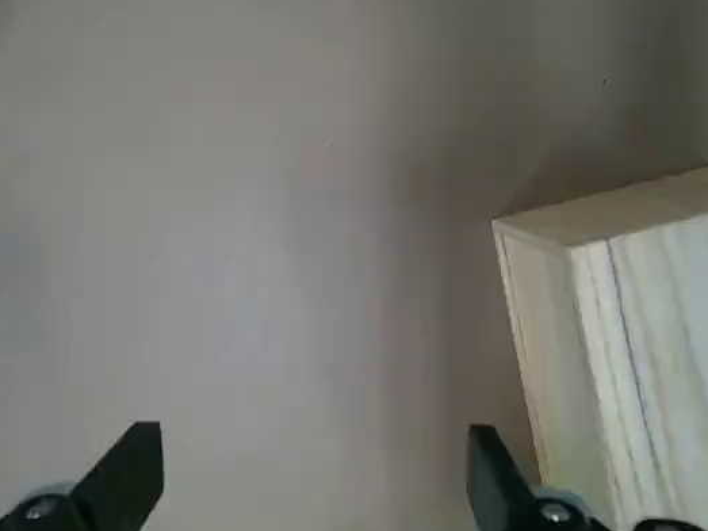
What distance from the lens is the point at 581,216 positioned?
490 millimetres

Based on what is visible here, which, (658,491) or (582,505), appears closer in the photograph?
(658,491)

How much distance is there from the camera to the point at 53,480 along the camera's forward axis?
632mm

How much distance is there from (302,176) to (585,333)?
1.075 ft

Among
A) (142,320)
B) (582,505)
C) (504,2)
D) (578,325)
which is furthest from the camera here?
(142,320)

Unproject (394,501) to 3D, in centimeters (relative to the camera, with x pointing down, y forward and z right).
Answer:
(29.0, 64.6, 5.0)

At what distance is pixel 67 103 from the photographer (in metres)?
0.56

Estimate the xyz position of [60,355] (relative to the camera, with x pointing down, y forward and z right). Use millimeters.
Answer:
(105, 606, -344)

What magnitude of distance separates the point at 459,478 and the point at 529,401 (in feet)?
0.43

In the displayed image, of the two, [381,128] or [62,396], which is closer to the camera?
[381,128]

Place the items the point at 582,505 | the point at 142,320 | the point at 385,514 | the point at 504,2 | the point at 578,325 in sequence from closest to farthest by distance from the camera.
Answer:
the point at 578,325, the point at 582,505, the point at 504,2, the point at 142,320, the point at 385,514

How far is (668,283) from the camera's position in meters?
0.39

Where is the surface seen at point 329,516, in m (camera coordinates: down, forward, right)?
(0.311, 0.648, -0.030)

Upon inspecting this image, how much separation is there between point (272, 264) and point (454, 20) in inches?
12.84

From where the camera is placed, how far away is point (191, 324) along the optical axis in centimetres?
60.2

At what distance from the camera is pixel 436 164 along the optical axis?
1.890 ft

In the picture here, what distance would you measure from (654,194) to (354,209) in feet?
0.98

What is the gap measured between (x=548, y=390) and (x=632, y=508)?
129mm

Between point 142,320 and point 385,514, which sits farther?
point 385,514

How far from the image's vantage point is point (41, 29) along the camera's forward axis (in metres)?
0.54

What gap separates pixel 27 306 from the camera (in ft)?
1.95

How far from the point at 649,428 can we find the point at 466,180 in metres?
0.30

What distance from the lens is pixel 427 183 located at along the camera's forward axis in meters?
0.58
